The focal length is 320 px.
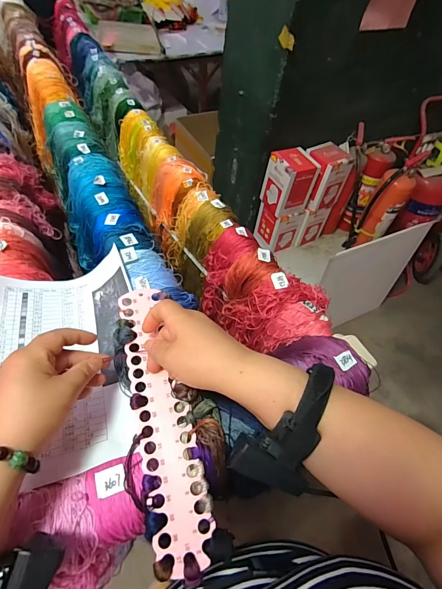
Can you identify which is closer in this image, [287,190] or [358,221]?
[287,190]

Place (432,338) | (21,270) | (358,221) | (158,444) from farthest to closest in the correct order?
(432,338) > (358,221) > (21,270) > (158,444)

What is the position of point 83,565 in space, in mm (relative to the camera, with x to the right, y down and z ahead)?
(-130, 256, 301)

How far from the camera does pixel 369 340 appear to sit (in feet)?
5.55

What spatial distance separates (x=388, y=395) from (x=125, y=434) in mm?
1527

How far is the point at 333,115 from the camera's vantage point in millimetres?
1258

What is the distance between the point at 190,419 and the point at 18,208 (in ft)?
1.81

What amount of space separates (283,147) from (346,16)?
1.377ft

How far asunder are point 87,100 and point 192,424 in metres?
1.33

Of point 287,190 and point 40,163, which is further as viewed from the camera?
point 287,190

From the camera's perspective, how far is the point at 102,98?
1.07 meters

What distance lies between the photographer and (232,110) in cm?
136.4

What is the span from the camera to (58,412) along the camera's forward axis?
0.28 meters

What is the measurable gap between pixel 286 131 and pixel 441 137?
2.845 feet

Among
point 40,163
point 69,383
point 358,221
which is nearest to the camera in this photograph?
point 69,383

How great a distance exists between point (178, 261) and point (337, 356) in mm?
519

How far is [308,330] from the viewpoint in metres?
0.48

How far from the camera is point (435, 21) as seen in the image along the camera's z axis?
1.20m

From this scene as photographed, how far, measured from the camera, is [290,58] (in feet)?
3.37

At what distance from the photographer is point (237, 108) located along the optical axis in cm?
133.1

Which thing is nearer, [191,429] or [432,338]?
[191,429]

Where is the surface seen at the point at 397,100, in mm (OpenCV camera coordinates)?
(753, -830, 1361)

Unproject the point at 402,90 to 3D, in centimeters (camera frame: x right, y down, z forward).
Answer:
(76.7, -85.9, 134.3)
